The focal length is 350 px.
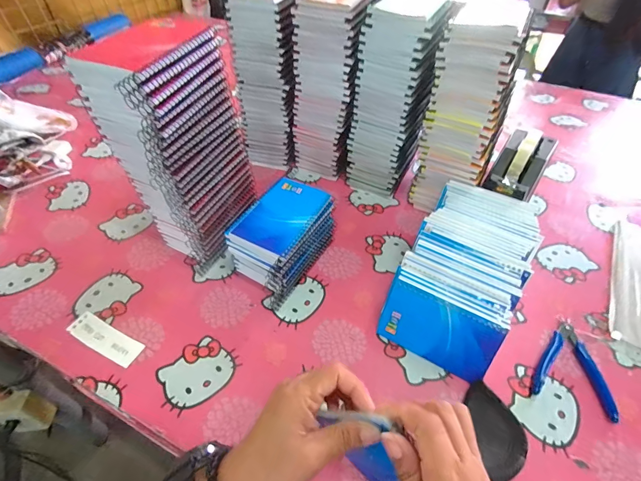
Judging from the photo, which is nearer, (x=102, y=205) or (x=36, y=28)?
(x=102, y=205)

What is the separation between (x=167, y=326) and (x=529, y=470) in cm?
43.7

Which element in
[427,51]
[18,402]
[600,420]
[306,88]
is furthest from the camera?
[18,402]

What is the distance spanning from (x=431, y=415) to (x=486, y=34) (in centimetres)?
43.1

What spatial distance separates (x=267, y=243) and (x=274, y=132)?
0.298 meters

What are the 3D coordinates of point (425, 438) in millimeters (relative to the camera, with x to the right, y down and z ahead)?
(66, 124, 216)

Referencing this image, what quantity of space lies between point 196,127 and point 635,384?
1.955 ft

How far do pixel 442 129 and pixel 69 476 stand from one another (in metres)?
1.365

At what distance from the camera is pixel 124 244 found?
54.5cm

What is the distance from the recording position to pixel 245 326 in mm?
453

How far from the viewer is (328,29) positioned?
1.602 ft

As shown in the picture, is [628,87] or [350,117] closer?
[350,117]

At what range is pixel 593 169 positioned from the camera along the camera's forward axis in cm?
72.0

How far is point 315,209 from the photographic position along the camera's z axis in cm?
47.4

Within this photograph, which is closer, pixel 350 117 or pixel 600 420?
pixel 600 420

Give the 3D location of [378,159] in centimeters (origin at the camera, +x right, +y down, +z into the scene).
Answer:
(9.9, -13.9, 59.7)

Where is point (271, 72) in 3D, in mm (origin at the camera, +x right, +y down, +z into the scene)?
(-81, -274, 564)

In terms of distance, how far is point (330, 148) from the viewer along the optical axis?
0.623m

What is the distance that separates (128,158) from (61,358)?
25.6 cm

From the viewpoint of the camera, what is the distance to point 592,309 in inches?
18.83

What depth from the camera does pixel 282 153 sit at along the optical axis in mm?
671

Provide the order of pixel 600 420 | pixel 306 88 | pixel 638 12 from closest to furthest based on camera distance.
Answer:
1. pixel 600 420
2. pixel 306 88
3. pixel 638 12

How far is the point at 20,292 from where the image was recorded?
1.581ft
